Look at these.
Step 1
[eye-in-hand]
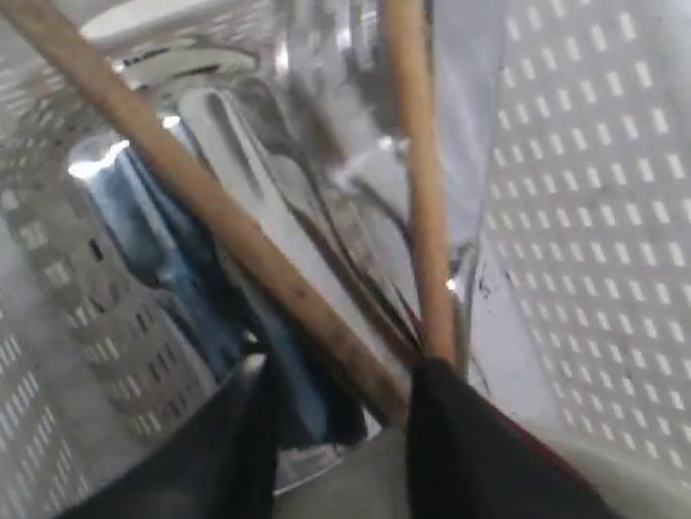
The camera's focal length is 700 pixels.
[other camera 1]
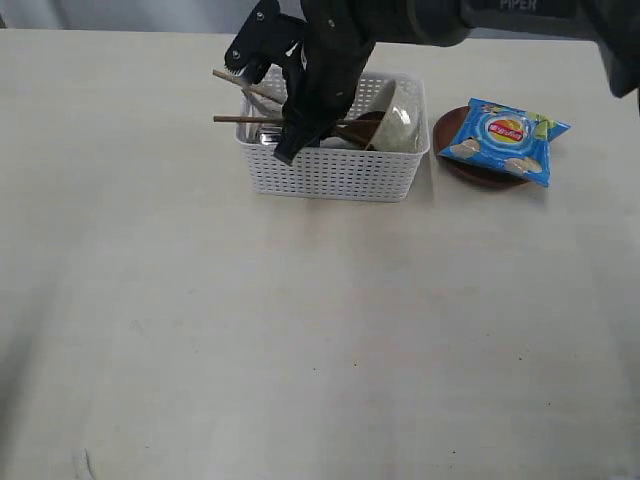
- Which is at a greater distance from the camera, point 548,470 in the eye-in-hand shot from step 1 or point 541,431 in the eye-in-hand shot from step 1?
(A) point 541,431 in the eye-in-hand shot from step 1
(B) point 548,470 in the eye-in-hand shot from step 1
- A
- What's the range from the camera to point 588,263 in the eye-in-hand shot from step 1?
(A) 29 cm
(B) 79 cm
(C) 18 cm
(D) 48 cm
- C
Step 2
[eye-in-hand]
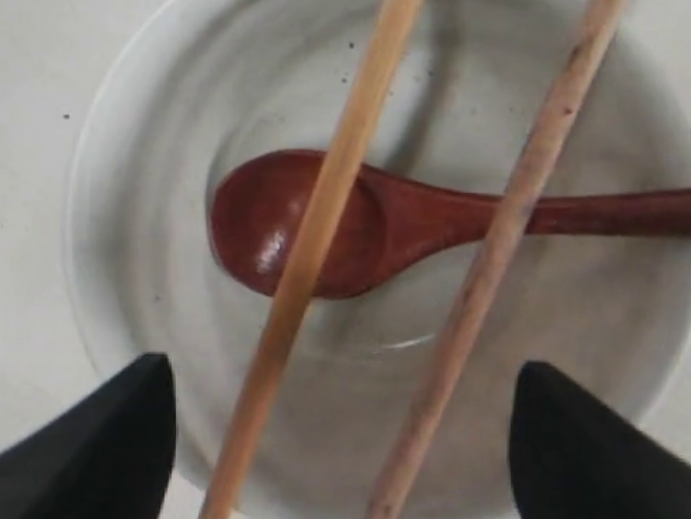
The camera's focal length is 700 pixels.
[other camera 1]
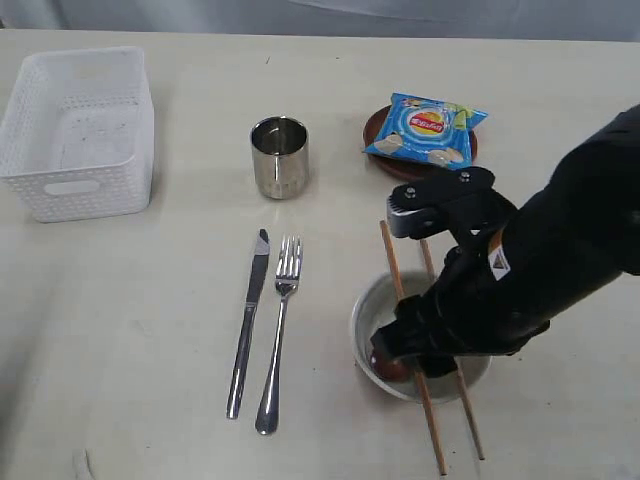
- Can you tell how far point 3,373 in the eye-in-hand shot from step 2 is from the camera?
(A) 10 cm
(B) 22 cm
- B
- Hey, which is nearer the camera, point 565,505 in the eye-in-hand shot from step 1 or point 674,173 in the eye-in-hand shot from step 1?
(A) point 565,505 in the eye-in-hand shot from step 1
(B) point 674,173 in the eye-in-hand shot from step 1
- A
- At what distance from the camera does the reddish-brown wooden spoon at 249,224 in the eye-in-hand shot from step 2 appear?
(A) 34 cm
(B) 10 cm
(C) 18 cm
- C
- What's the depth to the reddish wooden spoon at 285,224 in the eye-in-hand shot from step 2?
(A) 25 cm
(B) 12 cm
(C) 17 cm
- C
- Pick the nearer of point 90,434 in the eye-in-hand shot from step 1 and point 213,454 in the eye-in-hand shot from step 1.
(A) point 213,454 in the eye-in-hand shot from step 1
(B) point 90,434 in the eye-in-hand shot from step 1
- A
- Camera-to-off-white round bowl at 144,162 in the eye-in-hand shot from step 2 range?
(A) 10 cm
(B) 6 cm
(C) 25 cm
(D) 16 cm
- D
